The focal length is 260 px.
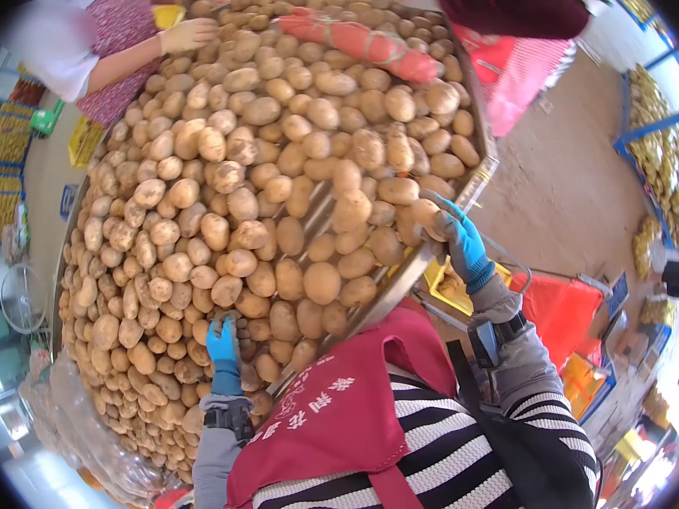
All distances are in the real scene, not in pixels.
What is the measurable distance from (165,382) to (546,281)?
111.0cm

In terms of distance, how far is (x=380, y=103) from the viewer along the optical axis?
440 millimetres

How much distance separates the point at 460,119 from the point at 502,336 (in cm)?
43.3

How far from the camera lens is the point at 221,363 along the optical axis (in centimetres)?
41.3

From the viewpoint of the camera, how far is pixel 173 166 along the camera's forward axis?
0.407 meters

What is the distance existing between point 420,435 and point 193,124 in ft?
1.950

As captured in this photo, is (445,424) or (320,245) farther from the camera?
(320,245)

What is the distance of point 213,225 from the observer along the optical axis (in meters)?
0.433

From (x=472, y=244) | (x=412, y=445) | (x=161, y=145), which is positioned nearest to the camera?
(x=412, y=445)

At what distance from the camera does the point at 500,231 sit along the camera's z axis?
120.5 cm

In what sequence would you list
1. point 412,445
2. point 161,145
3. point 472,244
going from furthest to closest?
point 161,145
point 472,244
point 412,445

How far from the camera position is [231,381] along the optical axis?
402 mm

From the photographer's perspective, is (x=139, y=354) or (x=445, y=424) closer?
(x=445, y=424)

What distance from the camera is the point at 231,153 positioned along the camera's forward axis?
0.437 metres

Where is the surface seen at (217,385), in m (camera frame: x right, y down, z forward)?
(-0.220, 0.236, 0.389)

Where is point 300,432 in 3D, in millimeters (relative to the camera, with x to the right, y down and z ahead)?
(-41, 187, 224)

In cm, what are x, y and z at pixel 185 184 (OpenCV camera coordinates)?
(-28.7, -13.0, 41.2)

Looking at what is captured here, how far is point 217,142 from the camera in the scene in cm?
40.2

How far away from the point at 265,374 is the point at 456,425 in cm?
42.0

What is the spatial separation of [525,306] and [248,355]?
0.859 meters

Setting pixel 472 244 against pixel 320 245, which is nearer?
pixel 472 244

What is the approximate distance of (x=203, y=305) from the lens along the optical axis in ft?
1.529

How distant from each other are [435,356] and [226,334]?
36.6cm
